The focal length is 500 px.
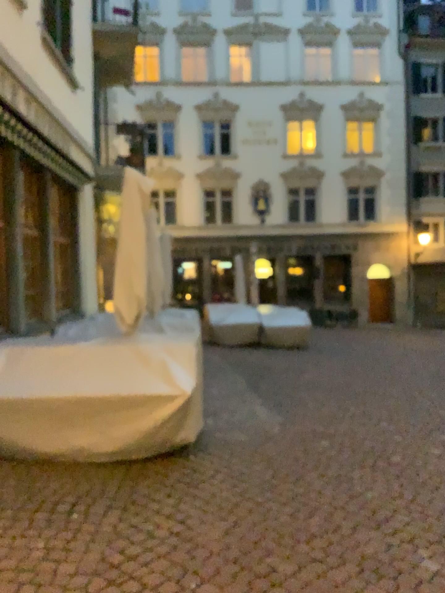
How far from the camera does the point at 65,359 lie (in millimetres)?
4066

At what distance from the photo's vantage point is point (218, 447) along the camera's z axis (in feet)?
14.2

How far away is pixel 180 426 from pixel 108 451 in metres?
0.58

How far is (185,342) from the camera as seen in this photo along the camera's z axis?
4.27 m

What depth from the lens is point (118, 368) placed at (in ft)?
13.1

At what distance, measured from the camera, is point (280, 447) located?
14.4ft

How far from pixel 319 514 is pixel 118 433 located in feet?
5.19

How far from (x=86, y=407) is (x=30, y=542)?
123 centimetres

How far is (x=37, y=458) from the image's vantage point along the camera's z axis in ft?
12.7

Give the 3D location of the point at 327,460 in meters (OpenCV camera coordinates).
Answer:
(0.87, 1.41, 4.13)

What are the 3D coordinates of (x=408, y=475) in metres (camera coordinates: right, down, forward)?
(1.45, 1.44, 3.90)

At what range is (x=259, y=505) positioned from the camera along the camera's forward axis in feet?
10.7

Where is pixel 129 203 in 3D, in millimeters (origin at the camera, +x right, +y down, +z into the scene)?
(-790, -743, 4320)

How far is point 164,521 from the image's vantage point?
2.97 meters

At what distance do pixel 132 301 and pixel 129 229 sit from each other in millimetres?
625

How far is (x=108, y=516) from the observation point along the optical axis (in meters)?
3.01
